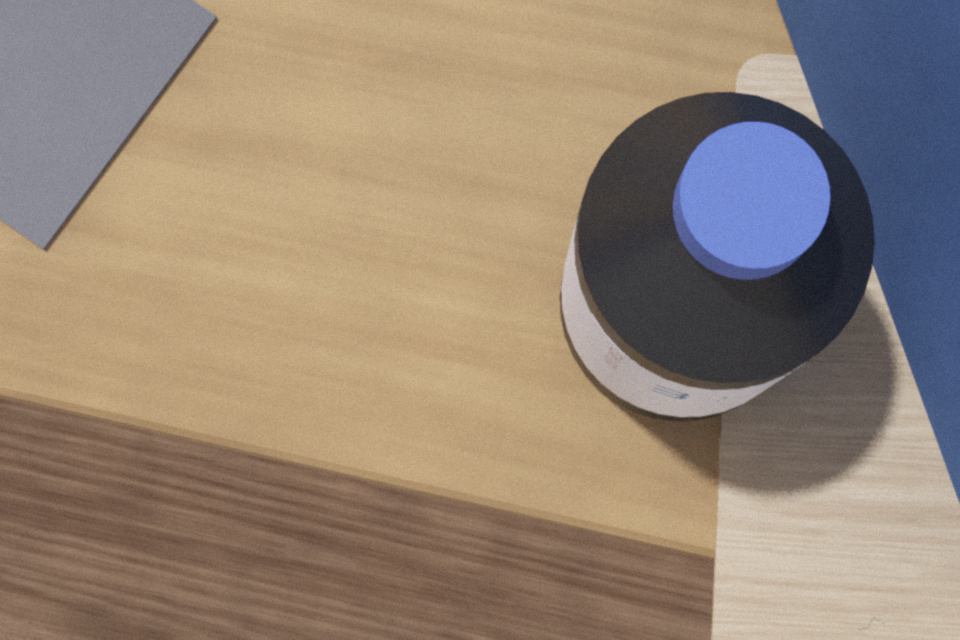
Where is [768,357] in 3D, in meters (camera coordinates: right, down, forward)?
(0.063, 0.008, 0.375)

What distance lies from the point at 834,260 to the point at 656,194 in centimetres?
4.1

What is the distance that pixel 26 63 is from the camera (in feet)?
1.60

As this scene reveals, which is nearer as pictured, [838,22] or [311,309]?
[838,22]

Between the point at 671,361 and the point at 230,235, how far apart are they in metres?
0.16

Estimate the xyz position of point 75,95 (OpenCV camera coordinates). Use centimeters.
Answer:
(-11.5, -6.4, 48.7)

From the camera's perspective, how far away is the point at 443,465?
18.66 inches

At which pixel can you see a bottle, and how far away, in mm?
[713,255], 342 mm

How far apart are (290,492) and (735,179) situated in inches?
41.21

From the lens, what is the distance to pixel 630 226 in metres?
0.37

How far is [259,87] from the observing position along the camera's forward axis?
490mm

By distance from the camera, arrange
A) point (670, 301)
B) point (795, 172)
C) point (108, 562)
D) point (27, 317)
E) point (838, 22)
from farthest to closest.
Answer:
point (108, 562) → point (27, 317) → point (838, 22) → point (670, 301) → point (795, 172)

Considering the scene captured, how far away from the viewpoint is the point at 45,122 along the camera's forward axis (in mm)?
486

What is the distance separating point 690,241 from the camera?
1.141ft

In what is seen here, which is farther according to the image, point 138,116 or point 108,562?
point 108,562

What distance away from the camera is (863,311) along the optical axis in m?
0.48

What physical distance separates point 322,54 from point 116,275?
0.09 metres

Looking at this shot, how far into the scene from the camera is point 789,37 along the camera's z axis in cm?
49.2
